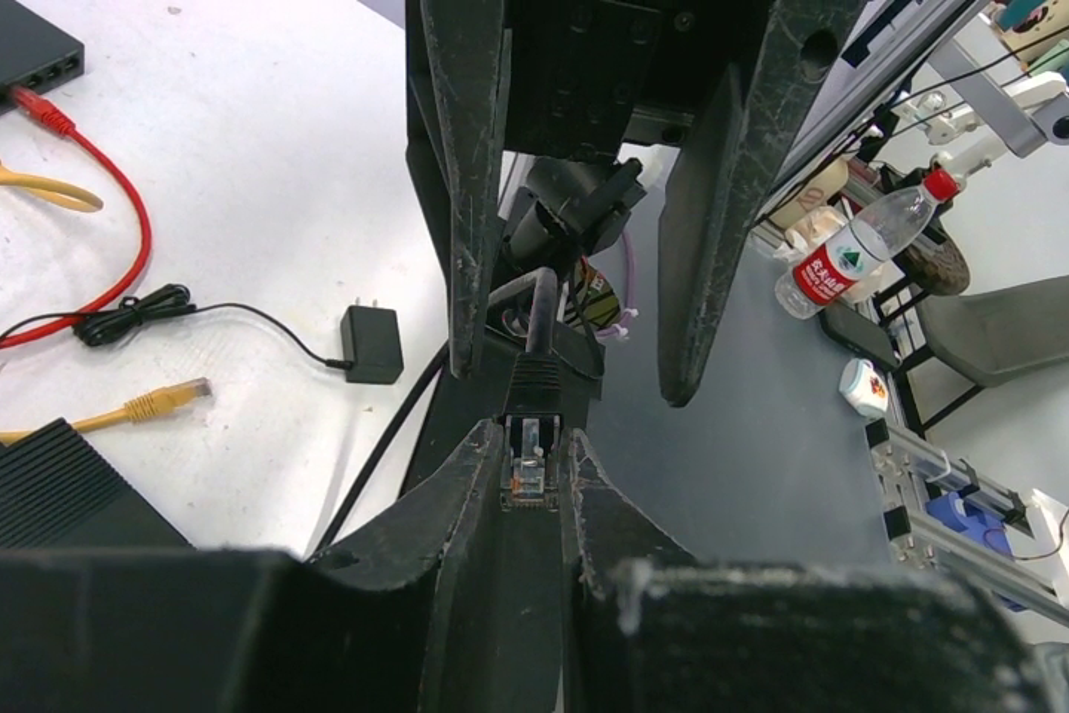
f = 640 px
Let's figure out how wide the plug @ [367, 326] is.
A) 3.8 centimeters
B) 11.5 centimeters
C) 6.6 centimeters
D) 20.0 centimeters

A) 3.8 centimeters

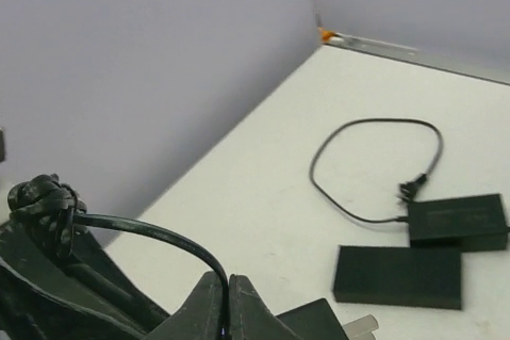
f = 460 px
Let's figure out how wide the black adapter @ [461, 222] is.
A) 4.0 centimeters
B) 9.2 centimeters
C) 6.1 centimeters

C) 6.1 centimeters

